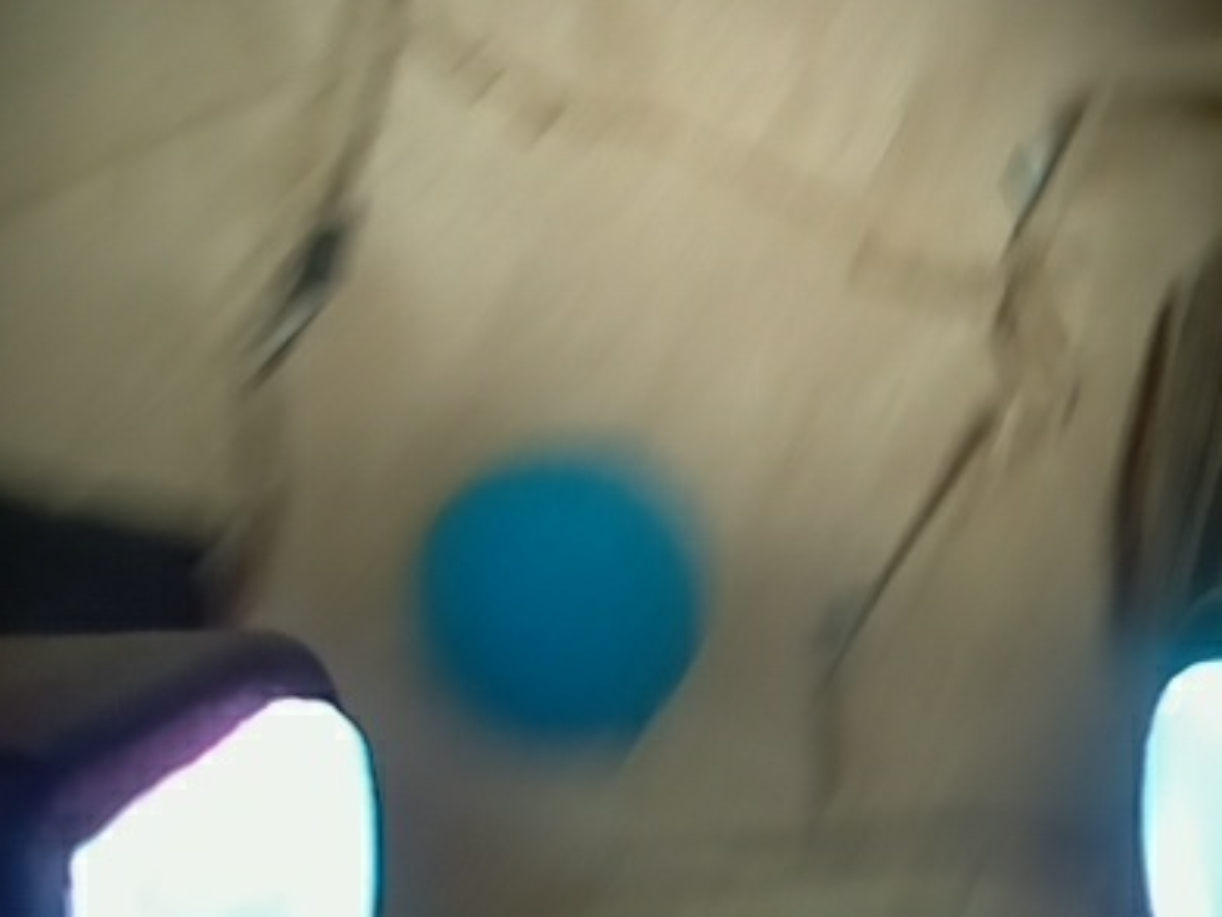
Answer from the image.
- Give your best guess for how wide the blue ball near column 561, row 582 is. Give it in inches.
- 1.8in.
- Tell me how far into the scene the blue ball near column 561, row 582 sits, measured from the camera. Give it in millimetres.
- 164mm.
